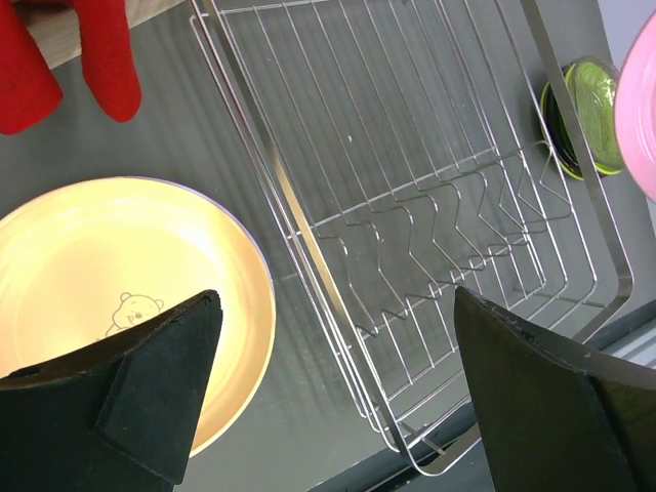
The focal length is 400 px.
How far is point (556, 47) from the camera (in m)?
0.567
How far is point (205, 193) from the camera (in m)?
0.332
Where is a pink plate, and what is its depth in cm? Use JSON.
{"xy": [639, 69], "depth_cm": 28.3}
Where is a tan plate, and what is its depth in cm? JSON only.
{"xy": [100, 253], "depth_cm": 28.4}
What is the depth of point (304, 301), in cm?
36.1
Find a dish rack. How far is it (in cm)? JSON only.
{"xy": [385, 118], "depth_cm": 42.1}
